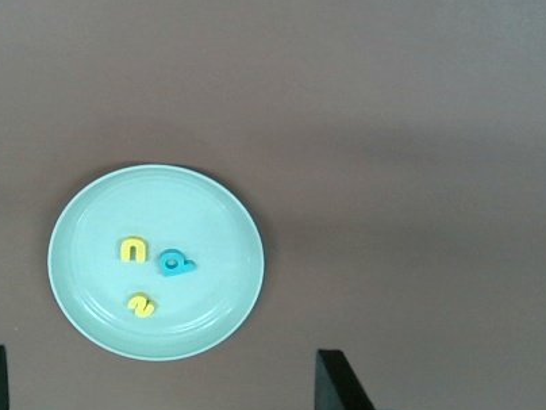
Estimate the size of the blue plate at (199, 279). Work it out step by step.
Actual span: about 19.6 cm
Edges: (49, 263), (262, 263)
Apparent span = 262 - 49 = 213 px
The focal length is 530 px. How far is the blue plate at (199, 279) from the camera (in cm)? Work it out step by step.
Depth = focal length * actual span / apparent span = 530 * 19.6 / 213 = 48.8 cm
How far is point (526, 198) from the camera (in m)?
0.488
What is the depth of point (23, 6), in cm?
43.8
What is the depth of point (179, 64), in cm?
45.2
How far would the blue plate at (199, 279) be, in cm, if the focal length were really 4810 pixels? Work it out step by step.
Depth = focal length * actual span / apparent span = 4810 * 19.6 / 213 = 442.6 cm
